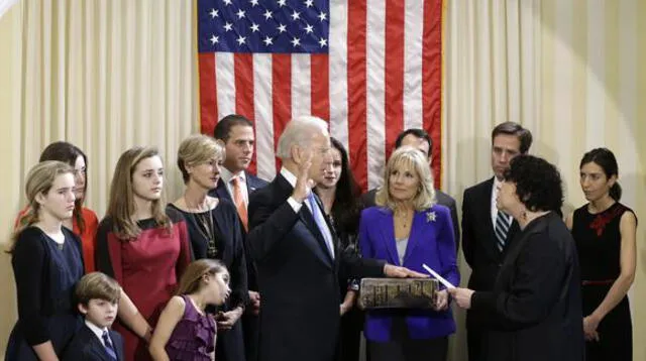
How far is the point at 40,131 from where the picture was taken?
41.7 ft

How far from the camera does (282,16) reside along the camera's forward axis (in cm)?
1327

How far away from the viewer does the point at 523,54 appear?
13.6 metres

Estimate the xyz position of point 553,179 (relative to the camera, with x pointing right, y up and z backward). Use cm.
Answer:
(94, 0, -832)

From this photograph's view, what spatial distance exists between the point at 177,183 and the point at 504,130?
2.19 m

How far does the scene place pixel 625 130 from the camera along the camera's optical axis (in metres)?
13.8

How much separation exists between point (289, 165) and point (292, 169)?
3cm

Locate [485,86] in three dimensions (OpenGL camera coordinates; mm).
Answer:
(1068, 622, -13516)

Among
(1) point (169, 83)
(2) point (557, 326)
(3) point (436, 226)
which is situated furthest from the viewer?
(1) point (169, 83)

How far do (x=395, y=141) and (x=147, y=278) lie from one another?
4.04 m

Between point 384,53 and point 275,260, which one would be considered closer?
point 275,260

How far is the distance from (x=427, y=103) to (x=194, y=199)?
3419 mm

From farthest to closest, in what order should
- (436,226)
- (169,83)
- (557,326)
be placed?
(169,83), (436,226), (557,326)

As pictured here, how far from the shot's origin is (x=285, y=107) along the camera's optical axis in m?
13.3

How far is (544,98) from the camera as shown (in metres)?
13.7

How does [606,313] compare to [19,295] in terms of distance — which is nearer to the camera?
[19,295]

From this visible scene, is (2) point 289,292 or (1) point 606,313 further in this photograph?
(1) point 606,313

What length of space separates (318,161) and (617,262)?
3.41 metres

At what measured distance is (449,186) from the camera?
44.5 feet

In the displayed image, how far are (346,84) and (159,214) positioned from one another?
12.7ft

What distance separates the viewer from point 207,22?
13148 millimetres

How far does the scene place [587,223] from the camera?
39.0ft

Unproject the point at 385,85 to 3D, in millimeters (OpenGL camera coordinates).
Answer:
(408, 627, -13492)
